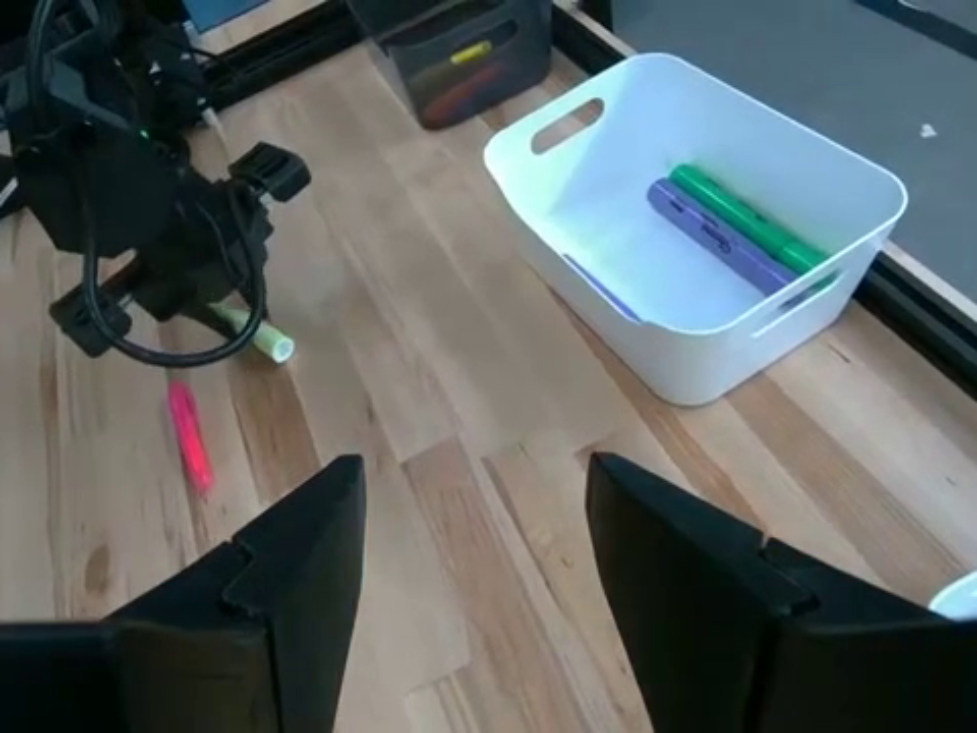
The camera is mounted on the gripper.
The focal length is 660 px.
How far ahead of the fingertips is the green marker at (768,235), measured along the gripper's pointing direction, in cm? Number only.
29
For a student exercise: find the displacement, in the gripper frame, from the fingertips to the purple marker at (674,202). I need it in cm.
15 to the right, 1 up and 34 forward
left or right of the gripper, the green marker at (768,235)?
right
